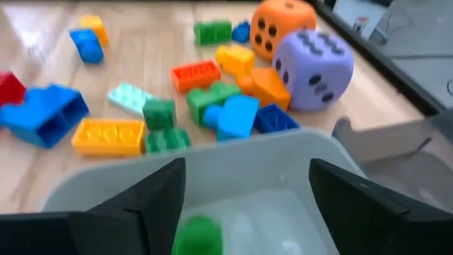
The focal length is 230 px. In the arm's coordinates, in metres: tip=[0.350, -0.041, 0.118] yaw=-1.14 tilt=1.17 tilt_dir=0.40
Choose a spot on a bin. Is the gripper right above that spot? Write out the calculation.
Bin: at (249, 188)
Spot straight below the gripper: (231, 251)
Gap right in the image ≈ 0.015 m
Gap up in the image ≈ 0.050 m
Image right, in the arm's axes = (cos(yaw), sin(yaw)) = (cos(-1.14), sin(-1.14)) = (0.418, -0.909)
Image up, in the arm's axes = (-sin(yaw), cos(yaw)) = (0.909, 0.418)
Move = gap right * image right + gap up * image up = 0.015 * (0.418, -0.909) + 0.050 * (0.909, 0.418) = (0.052, 0.007) m
Goal = tip + move = (0.350, -0.041) + (0.052, 0.007) = (0.402, -0.034) m
Length of the move = sqrt(0.052^2 + 0.007^2) = 0.052 m
Lined up (within 0.02 m)? 0.052 >= 0.02, so no
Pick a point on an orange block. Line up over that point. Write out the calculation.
Orange block: at (194, 75)
Spot straight below the gripper: (231, 251)
Gap right in the image ≈ -0.052 m
Gap up in the image ≈ 0.210 m
Image right, in the arm's axes = (cos(yaw), sin(yaw)) = (cos(-1.14), sin(-1.14)) = (0.418, -0.909)
Image up, in the arm's axes = (-sin(yaw), cos(yaw)) = (0.909, 0.418)
Move = gap right * image right + gap up * image up = -0.052 * (0.418, -0.909) + 0.210 * (0.909, 0.418) = (0.169, 0.135) m
Goal = tip + move = (0.350, -0.041) + (0.169, 0.135) = (0.519, 0.094) m
Length of the move = sqrt(0.169^2 + 0.135^2) = 0.216 m
Lined up already (within 0.02 m)? 0.216 >= 0.02, so no
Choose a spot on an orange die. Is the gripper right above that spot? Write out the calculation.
Orange die: at (282, 16)
Spot straight below the gripper: (231, 251)
Gap right in the image ≈ 0.071 m
Gap up in the image ≈ 0.290 m
Image right, in the arm's axes = (cos(yaw), sin(yaw)) = (cos(-1.14), sin(-1.14)) = (0.418, -0.909)
Image up, in the arm's axes = (-sin(yaw), cos(yaw)) = (0.909, 0.418)
Move = gap right * image right + gap up * image up = 0.071 * (0.418, -0.909) + 0.290 * (0.909, 0.418) = (0.293, 0.057) m
Goal = tip + move = (0.350, -0.041) + (0.293, 0.057) = (0.643, 0.016) m
Length of the move = sqrt(0.293^2 + 0.057^2) = 0.298 m
Lined up (within 0.02 m)? 0.298 >= 0.02, so no
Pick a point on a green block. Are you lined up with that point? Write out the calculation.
Green block: at (213, 32)
Spot straight below the gripper: (231, 251)
Gap right in the image ≈ -0.033 m
Gap up in the image ≈ 0.341 m
Image right, in the arm's axes = (cos(yaw), sin(yaw)) = (cos(-1.14), sin(-1.14)) = (0.418, -0.909)
Image up, in the arm's axes = (-sin(yaw), cos(yaw)) = (0.909, 0.418)
Move = gap right * image right + gap up * image up = -0.033 * (0.418, -0.909) + 0.341 * (0.909, 0.418) = (0.296, 0.173) m
Goal = tip + move = (0.350, -0.041) + (0.296, 0.173) = (0.646, 0.132) m
Length of the move = sqrt(0.296^2 + 0.173^2) = 0.343 m
Lined up (within 0.02 m)? 0.343 >= 0.02, so no
